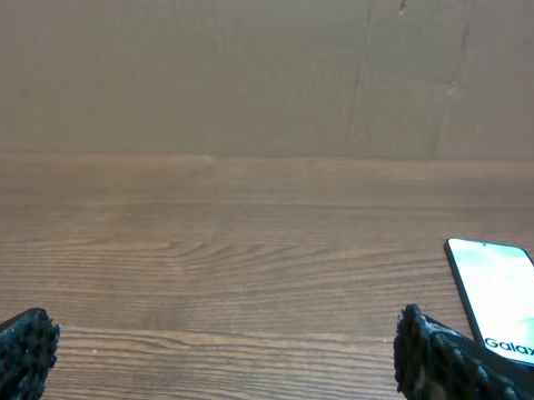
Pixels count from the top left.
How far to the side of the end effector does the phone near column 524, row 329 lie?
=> 23.8 centimetres to the right, roughly.
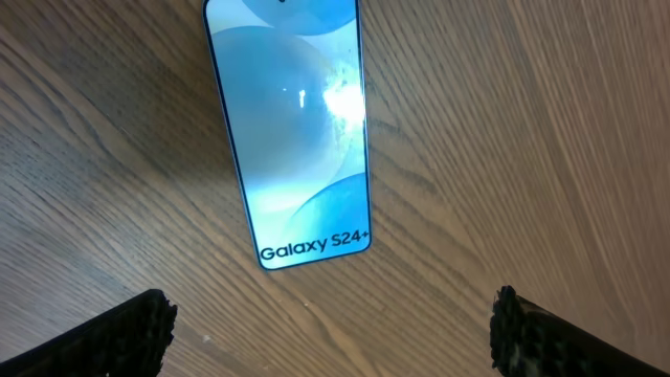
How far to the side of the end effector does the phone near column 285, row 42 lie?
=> 2.5 centimetres to the left, roughly.
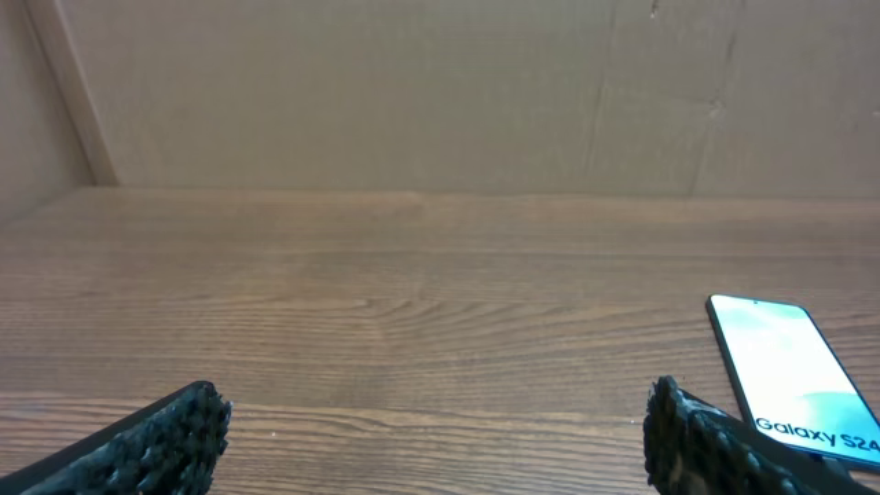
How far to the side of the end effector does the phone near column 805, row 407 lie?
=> 23.8 centimetres to the right, roughly.
